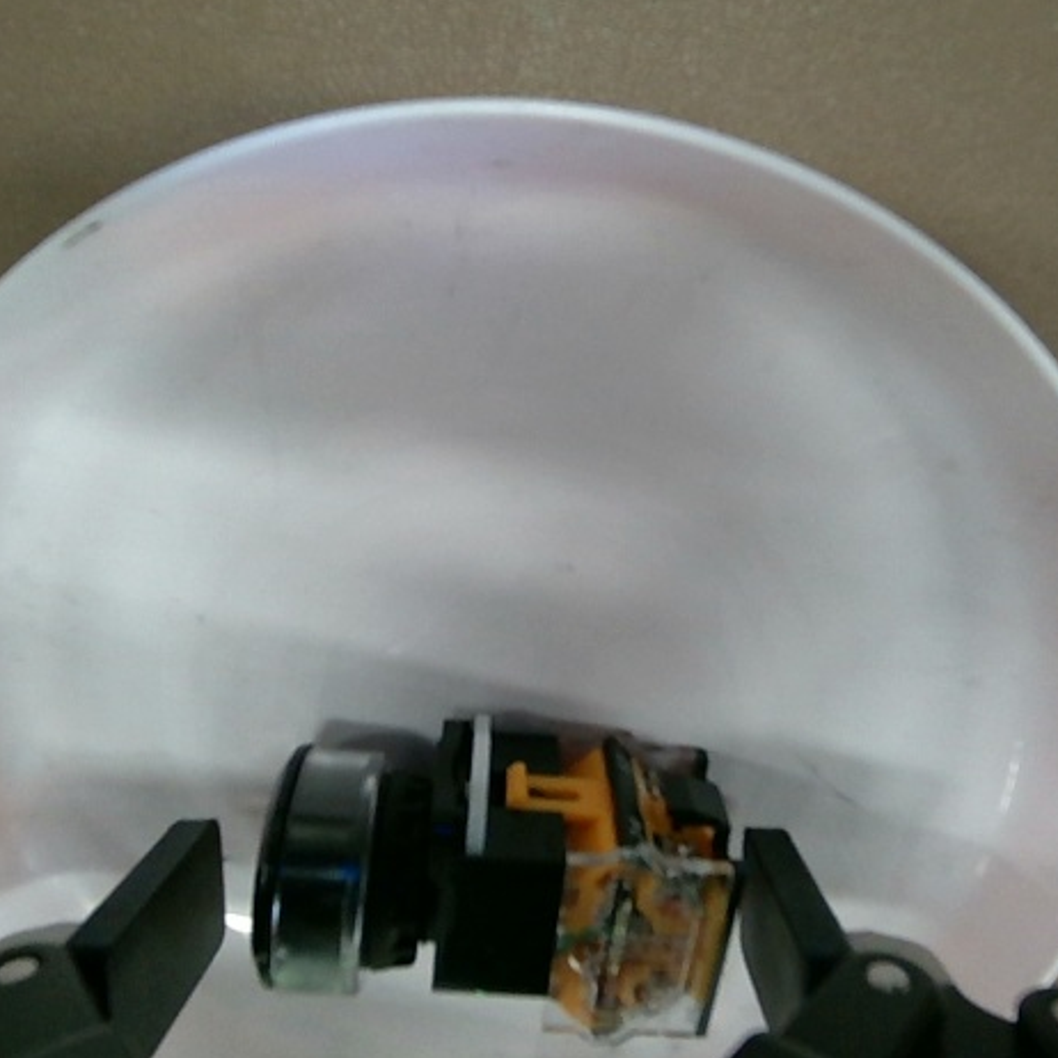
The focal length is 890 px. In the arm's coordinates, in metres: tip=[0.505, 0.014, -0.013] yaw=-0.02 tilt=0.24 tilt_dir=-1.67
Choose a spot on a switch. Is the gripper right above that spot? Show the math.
Switch: at (472, 921)
Spot straight below the gripper: (490, 848)
Error right in the picture: about 0.001 m
Error up in the picture: about 0.020 m (as if seen from straight overhead; perspective puts the point's pixel below the landing spot)
Picture right, in the arm's axes = (cos(yaw), sin(yaw)) = (cos(-0.02), sin(-0.02)) = (1.000, -0.020)
Picture up, in the arm's axes = (-sin(yaw), cos(yaw)) = (0.020, 1.000)
Move = error right * picture right + error up * picture up = 0.001 * (1.000, -0.020) + 0.020 * (0.020, 1.000) = (0.001, 0.020) m
New position = tip + move = (0.505, 0.014) + (0.001, 0.020) = (0.506, 0.034) m
Length of the move = sqrt(0.001^2 + 0.020^2) = 0.02002 m
Lined up (within 0.02 m)? 0.02002 >= 0.02, so no
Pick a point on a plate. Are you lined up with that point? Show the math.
Plate: at (498, 383)
Spot straight below the gripper: (490, 848)
Error right in the picture: about 0.005 m
Error up in the picture: about 0.088 m
Picture right, in the arm's axes = (cos(yaw), sin(yaw)) = (cos(-0.02), sin(-0.02)) = (1.000, -0.020)
Picture up, in the arm's axes = (-sin(yaw), cos(yaw)) = (0.020, 1.000)
Move = error right * picture right + error up * picture up = 0.005 * (1.000, -0.020) + 0.088 * (0.020, 1.000) = (0.007, 0.088) m
New position = tip + move = (0.505, 0.014) + (0.007, 0.088) = (0.512, 0.102) m
Length of the move = sqrt(0.007^2 + 0.088^2) = 0.088 m
Lined up (within 0.02 m)? 0.088 >= 0.02, so no
